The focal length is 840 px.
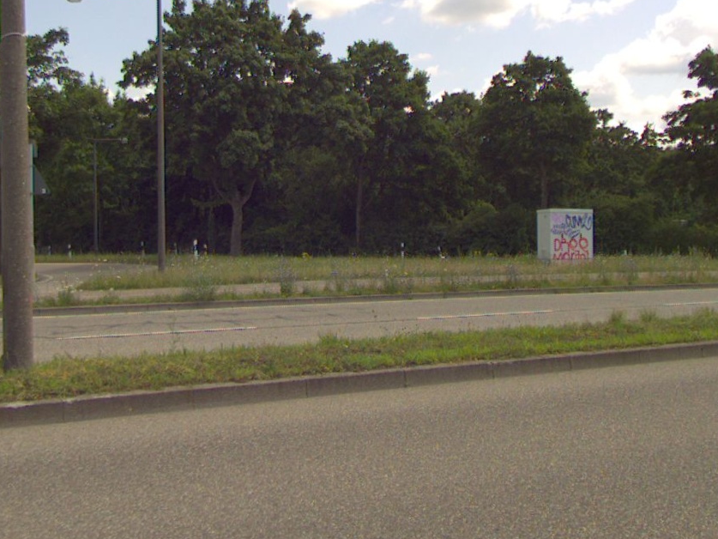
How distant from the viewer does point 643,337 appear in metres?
9.32

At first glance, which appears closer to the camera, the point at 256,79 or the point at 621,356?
the point at 621,356

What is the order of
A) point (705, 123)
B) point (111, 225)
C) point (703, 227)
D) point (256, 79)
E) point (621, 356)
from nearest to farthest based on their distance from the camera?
point (621, 356) → point (256, 79) → point (705, 123) → point (703, 227) → point (111, 225)

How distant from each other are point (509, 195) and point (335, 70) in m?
22.4

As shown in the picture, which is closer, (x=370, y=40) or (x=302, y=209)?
(x=370, y=40)

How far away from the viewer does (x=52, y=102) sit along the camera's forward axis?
103 ft

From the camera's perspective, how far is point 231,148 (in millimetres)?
40209

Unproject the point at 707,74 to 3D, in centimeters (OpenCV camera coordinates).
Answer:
(1916, -1047, 4882)

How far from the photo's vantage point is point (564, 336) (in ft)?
29.3

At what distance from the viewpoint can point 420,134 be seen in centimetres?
5324

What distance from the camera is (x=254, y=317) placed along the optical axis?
39.4ft

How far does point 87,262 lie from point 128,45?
23624mm

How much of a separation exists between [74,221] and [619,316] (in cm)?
6693

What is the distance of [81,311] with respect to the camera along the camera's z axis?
42.1 feet

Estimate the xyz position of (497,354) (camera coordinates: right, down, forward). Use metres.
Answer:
(1.27, 0.76, 8.20)

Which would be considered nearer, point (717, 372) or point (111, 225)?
point (717, 372)

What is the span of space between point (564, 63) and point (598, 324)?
4472 centimetres

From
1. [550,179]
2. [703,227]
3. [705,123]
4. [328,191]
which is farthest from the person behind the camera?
[550,179]

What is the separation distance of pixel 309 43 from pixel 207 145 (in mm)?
7450

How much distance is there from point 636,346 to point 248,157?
33.2m

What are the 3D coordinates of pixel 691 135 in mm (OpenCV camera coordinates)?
(17764, -7010, 47511)

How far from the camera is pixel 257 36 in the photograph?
43275mm

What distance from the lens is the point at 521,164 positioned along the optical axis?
208 feet
